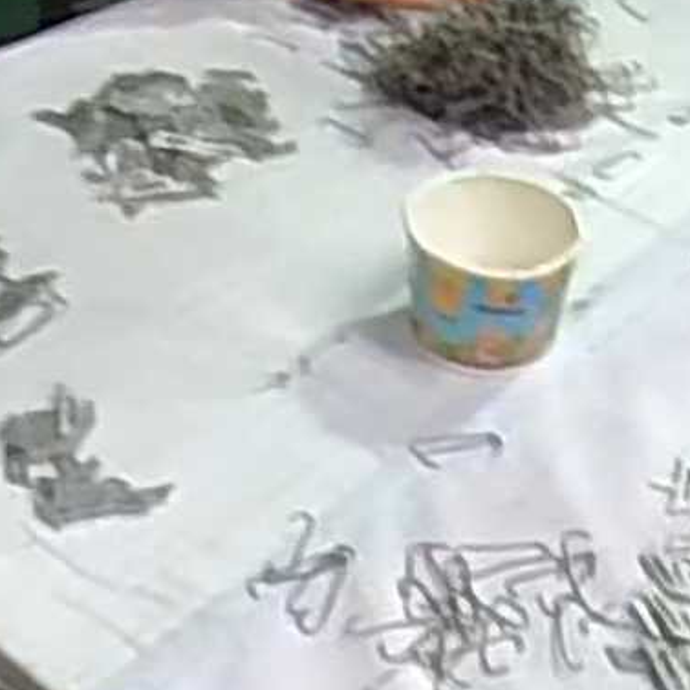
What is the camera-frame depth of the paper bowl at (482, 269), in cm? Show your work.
Edges: (492, 171), (492, 369)
Actual size across the line of sight ≈ 10.5 cm
Size in pixels = 369 − 171 = 198 px
Focal length ≈ 1440 px
Depth = focal length × actual size ÷ size in pixels = 1440 × 10.5 ÷ 198 = 76.4 cm
